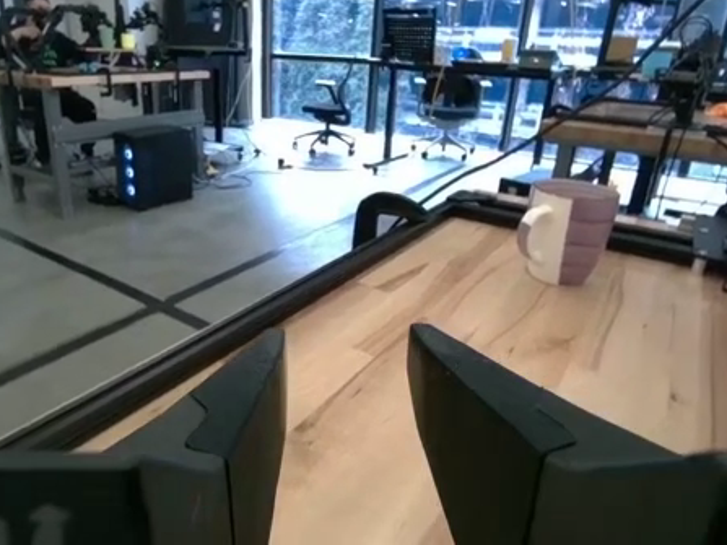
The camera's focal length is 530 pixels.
If the black strip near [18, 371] gets picked up only if it is not closer to the camera than the handle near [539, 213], does the black strip get picked up? Answer: yes
After the wrist spins the camera 360 degrees about its viewing axis, where does the ribbed lavender mug appear, right or left? Answer: right
Should I advise someone starting from the black strip to search to the left in the image for the handle? Answer: no
Looking at this photo, which side of the black strip holds the handle, right or left? Answer: right
If a background remover erased everything farther away than the nearer of the ribbed lavender mug and the black strip, would the ribbed lavender mug survive? Answer: yes
